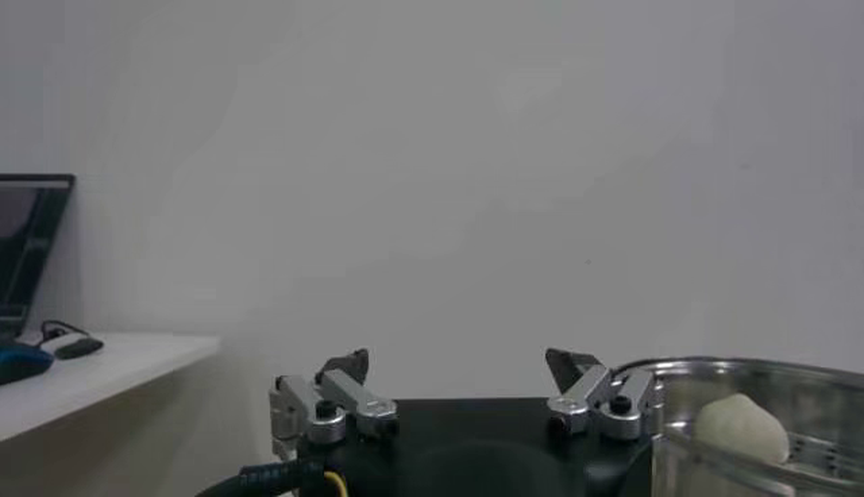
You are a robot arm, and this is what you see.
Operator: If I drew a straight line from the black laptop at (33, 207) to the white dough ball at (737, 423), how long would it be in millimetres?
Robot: 929mm
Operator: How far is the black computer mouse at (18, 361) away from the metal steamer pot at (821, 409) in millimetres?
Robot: 786mm
